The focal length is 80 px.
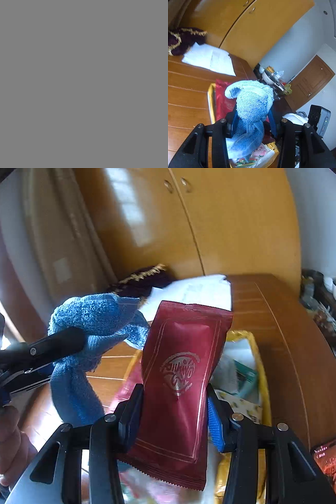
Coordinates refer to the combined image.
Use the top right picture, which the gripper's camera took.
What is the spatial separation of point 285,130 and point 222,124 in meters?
0.063

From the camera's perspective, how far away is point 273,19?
0.485m

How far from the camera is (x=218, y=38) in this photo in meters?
0.494

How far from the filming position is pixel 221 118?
165 mm

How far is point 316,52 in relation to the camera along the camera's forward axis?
1975mm

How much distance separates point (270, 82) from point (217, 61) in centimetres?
98.0

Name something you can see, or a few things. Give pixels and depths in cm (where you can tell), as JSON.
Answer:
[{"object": "table", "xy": [180, 97]}, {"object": "blue towel", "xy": [251, 103], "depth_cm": 9.6}]

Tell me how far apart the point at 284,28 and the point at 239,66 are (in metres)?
0.574

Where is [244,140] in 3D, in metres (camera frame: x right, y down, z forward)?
(-0.011, 0.083, 0.095)

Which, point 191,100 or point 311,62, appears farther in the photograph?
point 311,62

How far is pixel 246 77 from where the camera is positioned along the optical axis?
0.522 m

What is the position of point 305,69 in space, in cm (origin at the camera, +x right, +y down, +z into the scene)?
(189.8, -52.3, 231.3)

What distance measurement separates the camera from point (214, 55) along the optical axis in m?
0.439

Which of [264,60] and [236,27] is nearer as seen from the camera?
[236,27]

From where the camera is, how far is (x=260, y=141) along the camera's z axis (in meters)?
0.098

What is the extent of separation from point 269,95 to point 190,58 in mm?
405

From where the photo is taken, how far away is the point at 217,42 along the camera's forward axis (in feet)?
1.701

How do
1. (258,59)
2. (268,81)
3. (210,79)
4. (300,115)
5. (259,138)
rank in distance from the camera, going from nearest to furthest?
1. (259,138)
2. (210,79)
3. (258,59)
4. (268,81)
5. (300,115)
